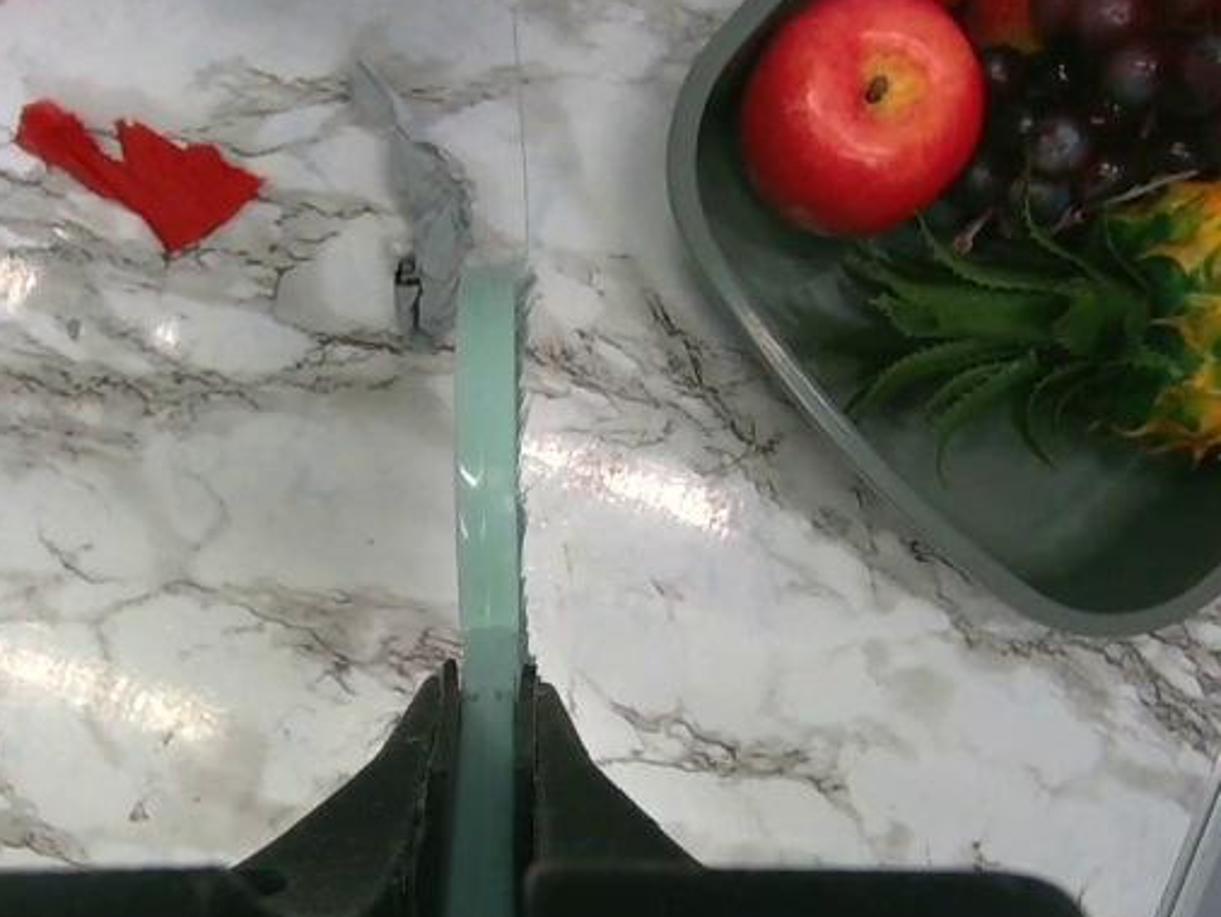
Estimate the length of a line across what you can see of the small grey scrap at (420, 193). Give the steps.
Real size ≈ 8.5 cm
Edges: (402, 99), (448, 331)
Apparent size = √((448 − 402)² + (331 − 99)²) = 237 px
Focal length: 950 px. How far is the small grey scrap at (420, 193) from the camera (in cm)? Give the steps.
Depth = focal length × real size ÷ apparent size = 950 × 8.5 ÷ 237 = 34.1 cm
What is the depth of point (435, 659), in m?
0.366
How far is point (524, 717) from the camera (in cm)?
12.1
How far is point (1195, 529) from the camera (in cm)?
34.6
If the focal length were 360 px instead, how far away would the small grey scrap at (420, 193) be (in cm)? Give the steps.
Depth = focal length × real size ÷ apparent size = 360 × 8.5 ÷ 237 = 12.9 cm
